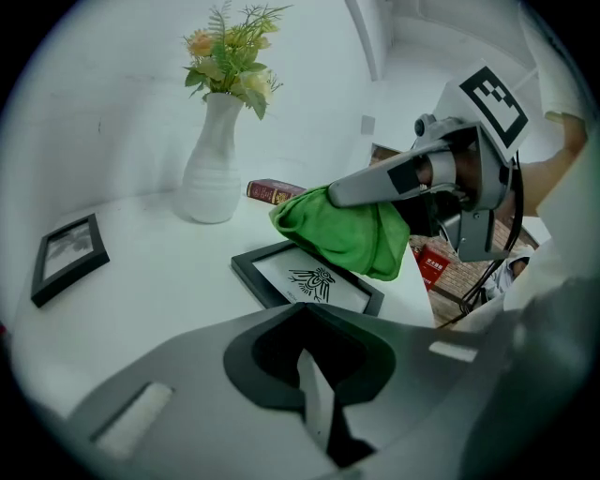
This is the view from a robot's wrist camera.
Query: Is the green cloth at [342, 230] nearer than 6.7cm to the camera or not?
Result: no
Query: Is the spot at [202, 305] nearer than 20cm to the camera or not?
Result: yes
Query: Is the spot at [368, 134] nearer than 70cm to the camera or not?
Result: no
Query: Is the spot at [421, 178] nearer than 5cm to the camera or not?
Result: no
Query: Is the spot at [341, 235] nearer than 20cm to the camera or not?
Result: yes
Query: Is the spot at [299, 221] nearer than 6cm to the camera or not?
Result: no
